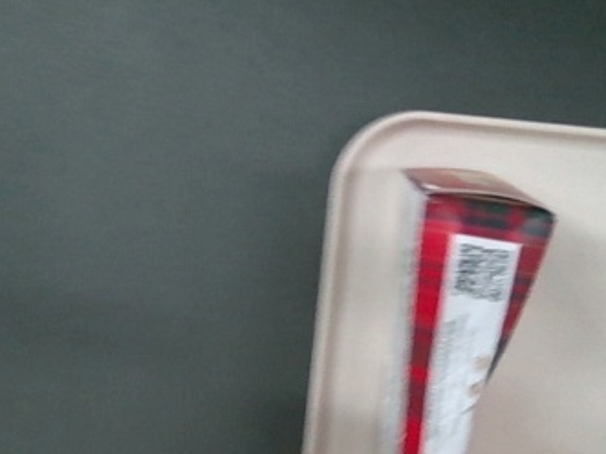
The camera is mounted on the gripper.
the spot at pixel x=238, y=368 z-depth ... 34 centimeters
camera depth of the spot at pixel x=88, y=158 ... 33 centimeters
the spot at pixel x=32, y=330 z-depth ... 34 centimeters
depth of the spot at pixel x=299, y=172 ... 33 centimeters
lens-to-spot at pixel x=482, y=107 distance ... 32 centimeters
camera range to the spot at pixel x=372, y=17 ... 32 centimeters
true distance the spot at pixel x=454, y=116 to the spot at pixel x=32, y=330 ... 22 centimeters
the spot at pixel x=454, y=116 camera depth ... 31 centimeters
